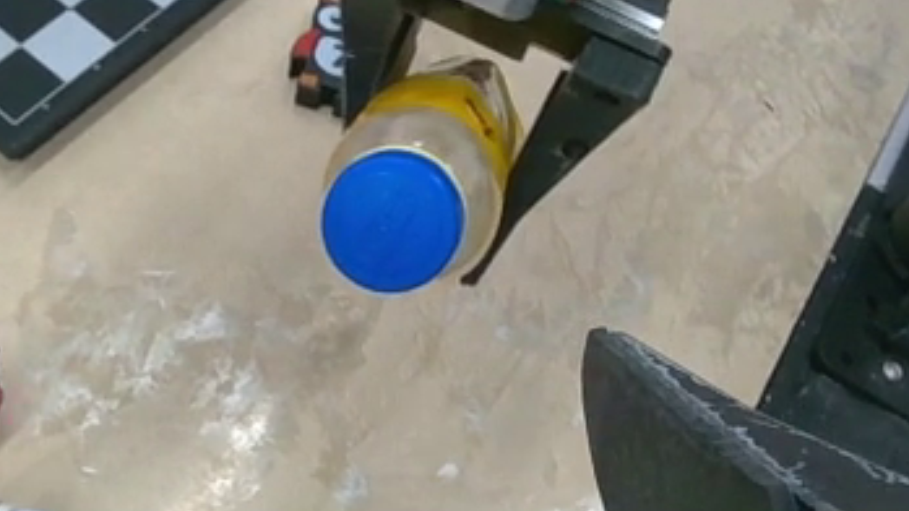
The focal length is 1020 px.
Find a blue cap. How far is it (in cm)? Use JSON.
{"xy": [391, 215], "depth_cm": 21.4}
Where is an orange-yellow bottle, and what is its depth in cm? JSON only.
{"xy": [420, 168], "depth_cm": 21.4}
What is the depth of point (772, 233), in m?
0.560
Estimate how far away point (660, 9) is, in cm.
28.2
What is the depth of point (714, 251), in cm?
54.9
